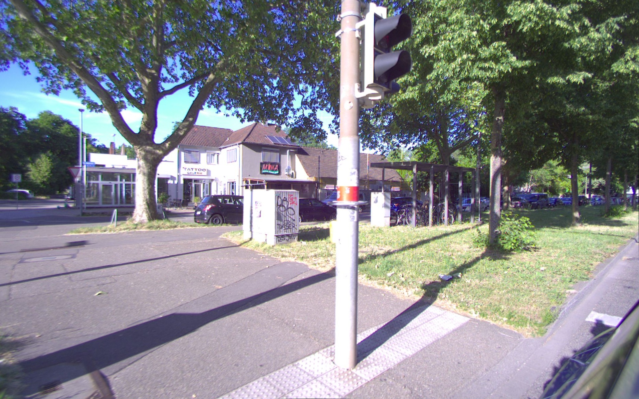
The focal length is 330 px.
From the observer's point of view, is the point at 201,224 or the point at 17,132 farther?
the point at 17,132

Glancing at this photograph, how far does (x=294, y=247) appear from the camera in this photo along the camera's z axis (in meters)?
8.08

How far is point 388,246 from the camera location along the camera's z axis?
8.73 metres

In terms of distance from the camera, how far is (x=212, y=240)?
9.38m

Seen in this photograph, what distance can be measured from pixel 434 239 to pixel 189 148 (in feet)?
110

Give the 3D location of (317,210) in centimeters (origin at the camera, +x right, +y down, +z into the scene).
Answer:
(14, 79, 1810)

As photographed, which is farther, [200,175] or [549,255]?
[200,175]

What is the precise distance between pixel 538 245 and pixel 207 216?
11.8m

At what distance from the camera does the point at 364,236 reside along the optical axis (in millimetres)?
10028

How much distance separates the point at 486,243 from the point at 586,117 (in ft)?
31.2

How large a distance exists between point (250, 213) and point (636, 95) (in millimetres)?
15922

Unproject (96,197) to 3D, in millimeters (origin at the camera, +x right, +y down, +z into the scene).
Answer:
(-22629, 173, 34089)

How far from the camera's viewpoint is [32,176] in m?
54.6

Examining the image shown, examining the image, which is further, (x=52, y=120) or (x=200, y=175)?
(x=52, y=120)

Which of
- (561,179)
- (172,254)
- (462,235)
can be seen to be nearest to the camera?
(172,254)

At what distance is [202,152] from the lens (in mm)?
38489

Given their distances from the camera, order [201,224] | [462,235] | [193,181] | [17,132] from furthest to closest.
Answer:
1. [17,132]
2. [193,181]
3. [201,224]
4. [462,235]

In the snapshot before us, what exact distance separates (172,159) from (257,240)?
31707 mm

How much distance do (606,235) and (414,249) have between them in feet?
23.9

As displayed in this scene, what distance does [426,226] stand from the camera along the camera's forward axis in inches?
533

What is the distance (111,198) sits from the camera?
1231 inches

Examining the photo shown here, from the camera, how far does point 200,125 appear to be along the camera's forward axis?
139 feet

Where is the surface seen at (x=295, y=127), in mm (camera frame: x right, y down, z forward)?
(-1211, -4006, 20058)
